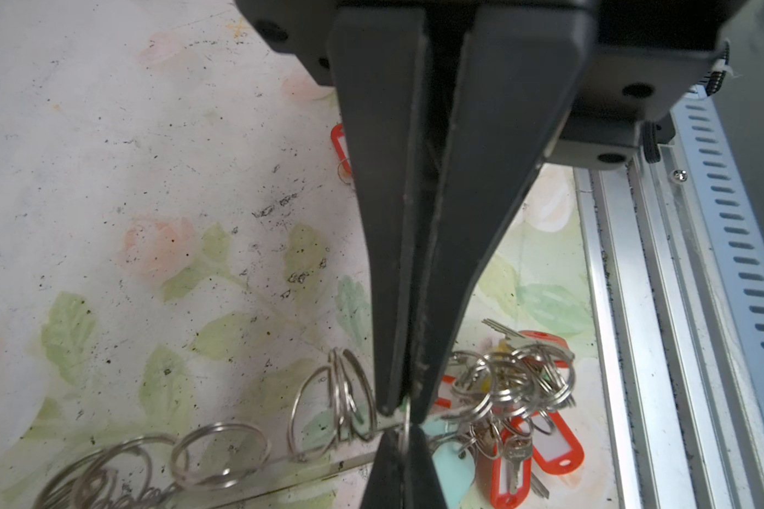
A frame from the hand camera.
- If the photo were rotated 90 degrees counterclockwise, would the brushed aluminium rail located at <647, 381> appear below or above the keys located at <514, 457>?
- above
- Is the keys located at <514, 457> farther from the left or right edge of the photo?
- left
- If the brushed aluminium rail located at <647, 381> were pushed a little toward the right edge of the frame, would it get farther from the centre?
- yes
